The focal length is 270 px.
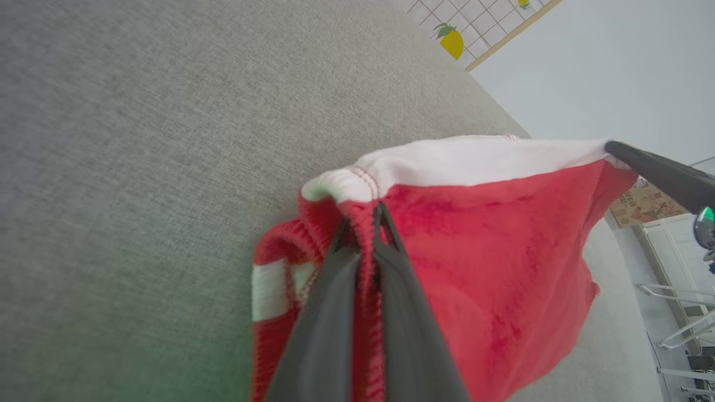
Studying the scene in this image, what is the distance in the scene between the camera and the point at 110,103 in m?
0.10

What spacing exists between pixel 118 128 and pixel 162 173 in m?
0.02

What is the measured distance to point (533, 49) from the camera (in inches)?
34.80

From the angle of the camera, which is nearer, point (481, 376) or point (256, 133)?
point (256, 133)

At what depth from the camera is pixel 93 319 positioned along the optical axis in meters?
0.08

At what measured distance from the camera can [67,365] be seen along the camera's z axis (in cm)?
7.1

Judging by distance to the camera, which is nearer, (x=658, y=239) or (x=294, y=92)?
(x=294, y=92)

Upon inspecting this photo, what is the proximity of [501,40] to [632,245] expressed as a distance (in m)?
2.21

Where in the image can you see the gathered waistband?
[312,218]

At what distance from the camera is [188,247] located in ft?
0.31

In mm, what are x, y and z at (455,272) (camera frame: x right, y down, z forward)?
(57, 48, 156)

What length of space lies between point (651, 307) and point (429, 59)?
2525mm

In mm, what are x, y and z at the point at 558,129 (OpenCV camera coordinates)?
(841, -251, 1113)

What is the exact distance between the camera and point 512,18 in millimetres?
692

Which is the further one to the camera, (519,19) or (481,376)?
(519,19)

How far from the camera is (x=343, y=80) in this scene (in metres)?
0.17

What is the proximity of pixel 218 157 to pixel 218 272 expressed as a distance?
4.5cm

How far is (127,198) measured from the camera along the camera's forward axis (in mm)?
89
